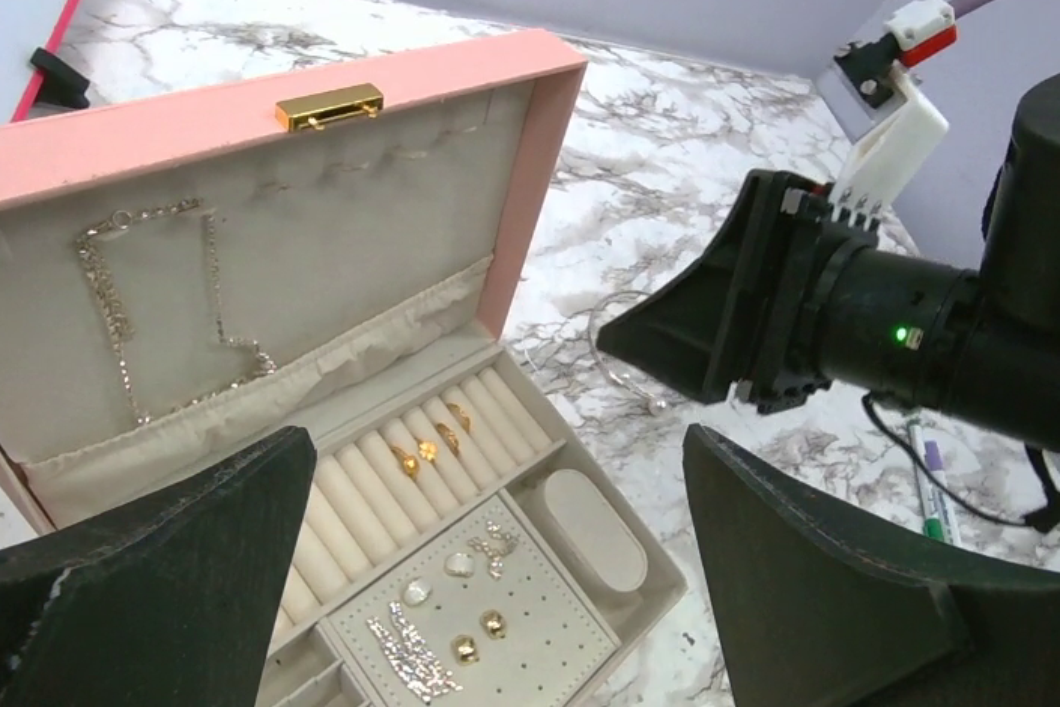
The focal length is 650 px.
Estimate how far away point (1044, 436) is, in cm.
21.4
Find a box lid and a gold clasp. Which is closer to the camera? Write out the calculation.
Box lid: at (351, 229), depth ≈ 25.2 cm
Gold clasp: at (311, 110), depth ≈ 18.1 cm
Compare the depths: 18.1 < 25.2
Closer to the camera: gold clasp
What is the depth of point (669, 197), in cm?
64.6
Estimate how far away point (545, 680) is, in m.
0.297
